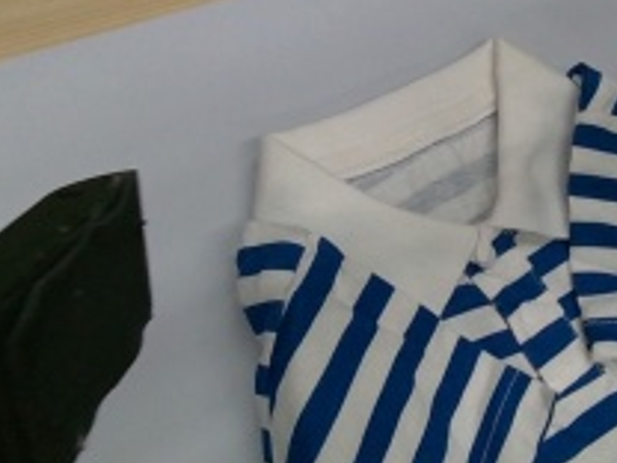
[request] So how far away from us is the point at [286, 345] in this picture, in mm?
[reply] 184 mm, roughly.
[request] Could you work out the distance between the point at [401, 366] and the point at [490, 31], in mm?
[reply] 155 mm or so.
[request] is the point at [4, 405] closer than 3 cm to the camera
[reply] No
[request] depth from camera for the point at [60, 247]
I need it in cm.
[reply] Its depth is about 7.9 cm.
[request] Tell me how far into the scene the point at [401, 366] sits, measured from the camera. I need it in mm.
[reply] Roughly 197 mm from the viewpoint.
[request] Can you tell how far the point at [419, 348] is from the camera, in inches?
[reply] Roughly 8.0 in from the viewpoint.
